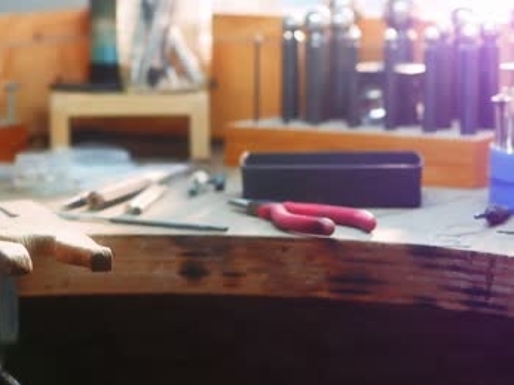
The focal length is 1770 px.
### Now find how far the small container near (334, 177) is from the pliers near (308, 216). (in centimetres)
8.5 cm.

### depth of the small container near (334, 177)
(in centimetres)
167.2 cm.

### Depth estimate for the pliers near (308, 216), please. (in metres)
1.602 m.

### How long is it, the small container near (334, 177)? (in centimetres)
16.9 cm.

